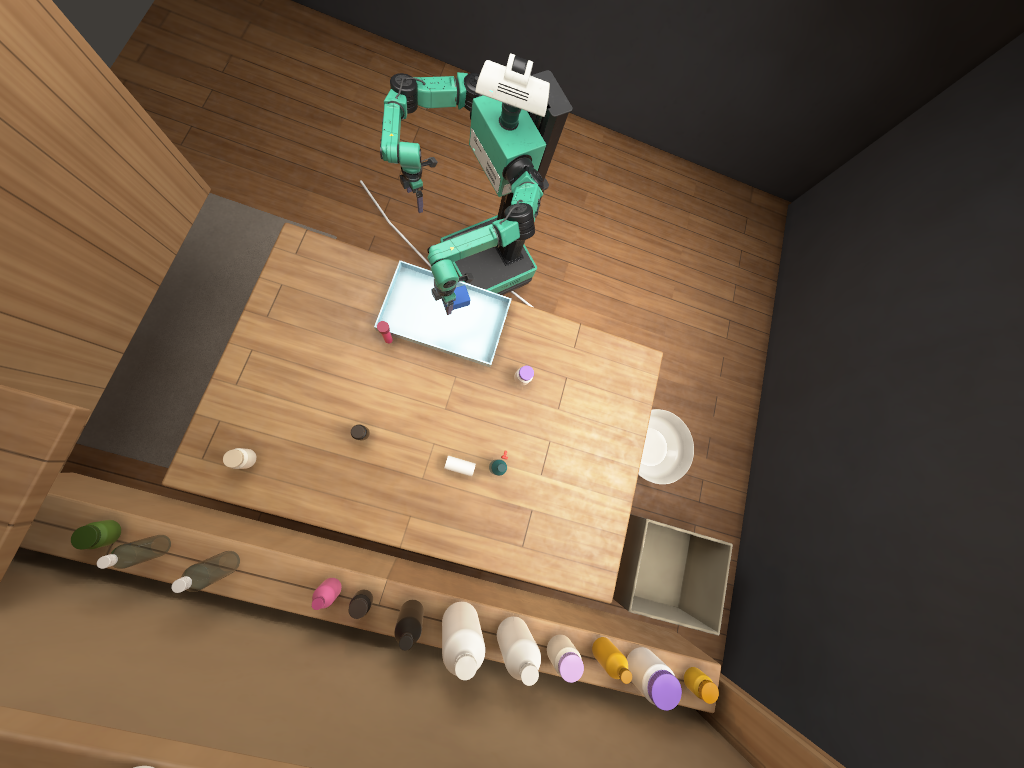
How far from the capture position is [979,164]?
6.022 feet

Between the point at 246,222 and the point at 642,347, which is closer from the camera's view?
the point at 642,347

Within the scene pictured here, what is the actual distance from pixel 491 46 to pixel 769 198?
225.9 centimetres

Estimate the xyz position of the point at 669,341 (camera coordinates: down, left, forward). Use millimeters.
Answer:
(-282, -1046, 2687)

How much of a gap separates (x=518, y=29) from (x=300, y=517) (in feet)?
9.564

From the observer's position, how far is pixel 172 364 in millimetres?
2144

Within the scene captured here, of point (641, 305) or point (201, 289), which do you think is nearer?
point (201, 289)

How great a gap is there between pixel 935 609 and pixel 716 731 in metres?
0.966

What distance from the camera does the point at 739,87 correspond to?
2.412 meters

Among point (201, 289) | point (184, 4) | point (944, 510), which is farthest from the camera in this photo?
point (184, 4)

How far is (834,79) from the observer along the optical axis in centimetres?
223.8

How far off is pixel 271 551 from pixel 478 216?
2.179 metres

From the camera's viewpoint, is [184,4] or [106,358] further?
[184,4]

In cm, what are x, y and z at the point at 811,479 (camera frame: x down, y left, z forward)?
(51.0, -160.0, 216.3)

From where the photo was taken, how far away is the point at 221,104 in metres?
2.460

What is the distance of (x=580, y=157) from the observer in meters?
2.835

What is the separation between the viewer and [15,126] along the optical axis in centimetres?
98.4

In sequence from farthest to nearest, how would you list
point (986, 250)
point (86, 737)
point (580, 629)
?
point (986, 250)
point (580, 629)
point (86, 737)

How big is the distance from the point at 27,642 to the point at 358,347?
1.092 metres

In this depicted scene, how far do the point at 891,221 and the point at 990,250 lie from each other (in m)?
0.584

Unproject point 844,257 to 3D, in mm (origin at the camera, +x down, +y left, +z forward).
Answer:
(-752, -1976, 2406)

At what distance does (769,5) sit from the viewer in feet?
6.611

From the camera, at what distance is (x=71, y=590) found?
3.490ft
